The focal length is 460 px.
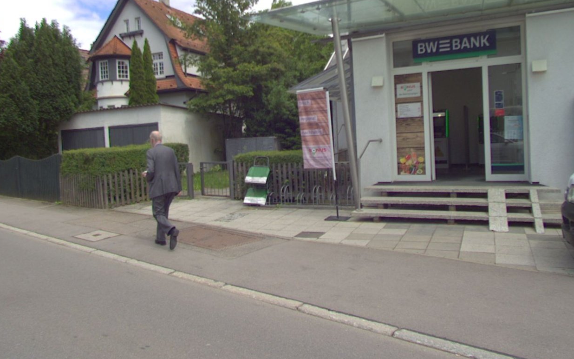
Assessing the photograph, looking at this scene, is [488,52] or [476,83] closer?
[488,52]

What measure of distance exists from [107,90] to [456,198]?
76.4 ft

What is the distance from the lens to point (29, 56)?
16309 millimetres

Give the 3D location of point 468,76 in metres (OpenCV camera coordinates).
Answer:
(5.15, -2.83, 13.21)

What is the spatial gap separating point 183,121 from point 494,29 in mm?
11726

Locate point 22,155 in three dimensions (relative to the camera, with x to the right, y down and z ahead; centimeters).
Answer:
(-1001, -88, 1706)

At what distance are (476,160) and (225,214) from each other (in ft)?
25.6

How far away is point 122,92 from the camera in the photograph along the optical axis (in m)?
27.0

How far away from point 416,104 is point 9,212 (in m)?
9.82

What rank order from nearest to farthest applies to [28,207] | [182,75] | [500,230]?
[500,230] → [28,207] → [182,75]

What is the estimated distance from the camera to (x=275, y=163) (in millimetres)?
10376

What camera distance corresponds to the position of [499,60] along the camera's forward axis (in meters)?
8.72

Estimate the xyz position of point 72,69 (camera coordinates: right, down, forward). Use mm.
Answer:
(-8292, -4139, 17329)

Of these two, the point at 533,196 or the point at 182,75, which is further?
the point at 182,75

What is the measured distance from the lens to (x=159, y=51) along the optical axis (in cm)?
2641

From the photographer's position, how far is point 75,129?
705 inches

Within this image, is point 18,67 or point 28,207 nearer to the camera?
point 28,207

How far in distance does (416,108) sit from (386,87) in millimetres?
781

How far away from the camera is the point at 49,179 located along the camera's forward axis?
1275 centimetres

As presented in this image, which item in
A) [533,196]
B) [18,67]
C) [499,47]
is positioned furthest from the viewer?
[18,67]

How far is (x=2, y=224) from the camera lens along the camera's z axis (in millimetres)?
9617

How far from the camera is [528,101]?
10071 mm

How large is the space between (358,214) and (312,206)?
1.71m
